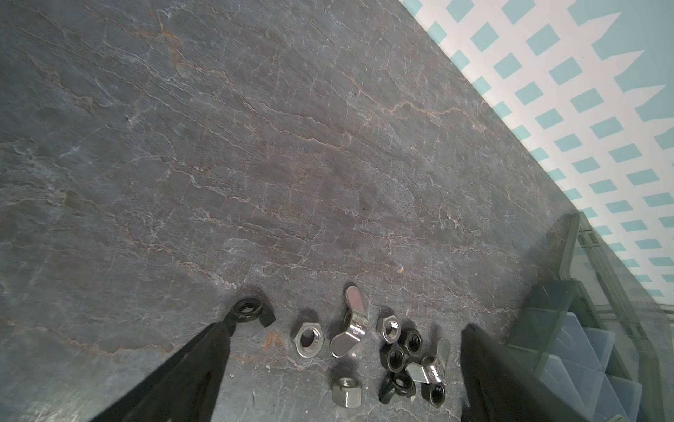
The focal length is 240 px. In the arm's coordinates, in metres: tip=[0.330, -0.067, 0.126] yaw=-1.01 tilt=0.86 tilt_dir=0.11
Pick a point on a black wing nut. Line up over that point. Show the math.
Black wing nut: at (249, 311)
Where the gripper would land: (278, 308)
Offset right in the image ≈ -0.022 m
Offset up in the image ≈ 0.000 m
Image right, in the arm's axes = (cos(yaw), sin(yaw)) = (cos(-1.01), sin(-1.01)) = (0.532, -0.847)
Image up, in the arm's axes = (-sin(yaw), cos(yaw)) = (0.847, 0.532)
Move = offset right · image right + offset up · image up = -0.022 · (0.532, -0.847) + 0.000 · (0.847, 0.532) = (-0.012, 0.019) m
New position = tip + move = (0.330, -0.067) + (-0.012, 0.019) = (0.318, -0.048) m
Length of the move = √((-0.012)² + 0.019²) = 0.022 m
Lined up before moving (within 0.02 m)? 0.022 ≥ 0.02, so no
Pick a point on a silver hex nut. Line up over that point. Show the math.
Silver hex nut: at (308, 334)
Where the gripper would land: (278, 308)
Offset right in the image ≈ 0.027 m
Offset up in the image ≈ -0.021 m
Image right, in the arm's axes = (cos(yaw), sin(yaw)) = (cos(-1.01), sin(-1.01)) = (0.532, -0.847)
Image up, in the arm's axes = (-sin(yaw), cos(yaw)) = (0.847, 0.532)
Move = offset right · image right + offset up · image up = 0.027 · (0.532, -0.847) + (-0.021) · (0.847, 0.532) = (-0.003, -0.034) m
New position = tip + move = (0.330, -0.067) + (-0.003, -0.034) = (0.327, -0.101) m
Length of the move = √((-0.003)² + (-0.034)²) = 0.034 m
Lined up before moving (within 0.02 m)? 0.034 ≥ 0.02, so no
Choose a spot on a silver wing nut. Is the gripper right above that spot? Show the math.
Silver wing nut: at (349, 328)
Where the gripper would land: (278, 308)
Offset right in the image ≈ 0.058 m
Offset up in the image ≈ -0.016 m
Image right, in the arm's axes = (cos(yaw), sin(yaw)) = (cos(-1.01), sin(-1.01)) = (0.532, -0.847)
Image up, in the arm's axes = (-sin(yaw), cos(yaw)) = (0.847, 0.532)
Move = offset right · image right + offset up · image up = 0.058 · (0.532, -0.847) + (-0.016) · (0.847, 0.532) = (0.017, -0.058) m
New position = tip + move = (0.330, -0.067) + (0.017, -0.058) = (0.347, -0.125) m
Length of the move = √(0.017² + (-0.058)²) = 0.060 m
Lined up (within 0.02 m)? 0.060 ≥ 0.02, so no
